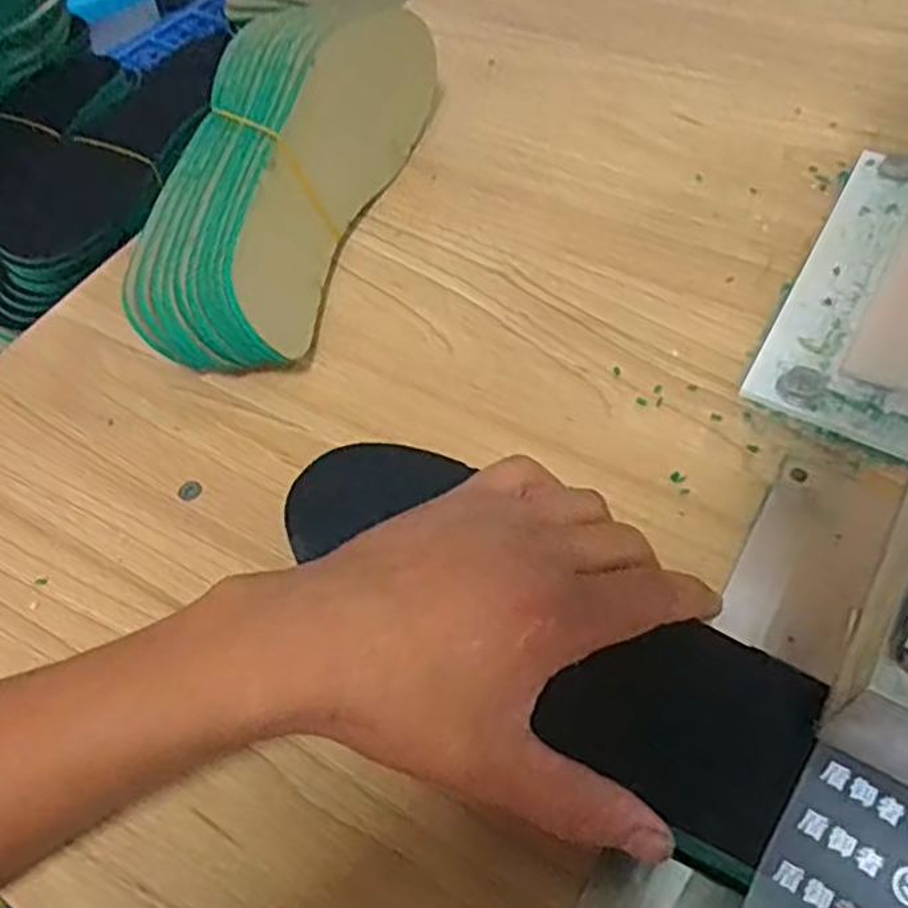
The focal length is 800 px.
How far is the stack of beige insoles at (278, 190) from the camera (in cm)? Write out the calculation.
Endpoints: (376, 9), (194, 370)
Physical size ≈ 21.3 cm
Size in pixels = √((376 − 194)² + (370 − 9)²) = 404 px
Depth = focal length × physical size ÷ size in pixels = 800 × 21.3 ÷ 404 = 42.2 cm
